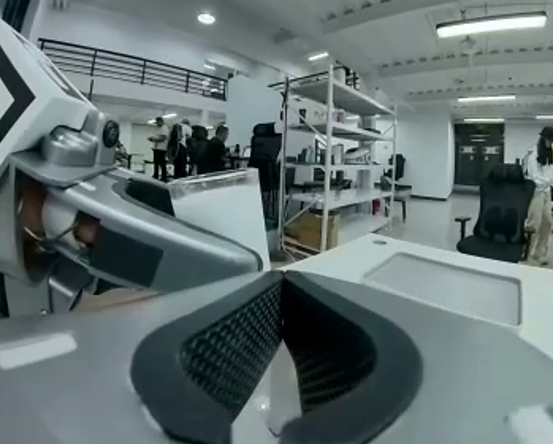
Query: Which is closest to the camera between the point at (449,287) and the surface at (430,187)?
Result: The point at (449,287).
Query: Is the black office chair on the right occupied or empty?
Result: The black office chair on the right is empty.
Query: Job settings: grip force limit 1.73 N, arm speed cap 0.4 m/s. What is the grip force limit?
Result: 1.73 N
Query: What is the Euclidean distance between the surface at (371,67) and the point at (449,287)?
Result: 11.0 feet.
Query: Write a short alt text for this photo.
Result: Gripper's view of a bright, open workspace
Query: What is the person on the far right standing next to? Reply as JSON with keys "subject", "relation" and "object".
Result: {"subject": "person on the far right", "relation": "next to", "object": "black office chair"}
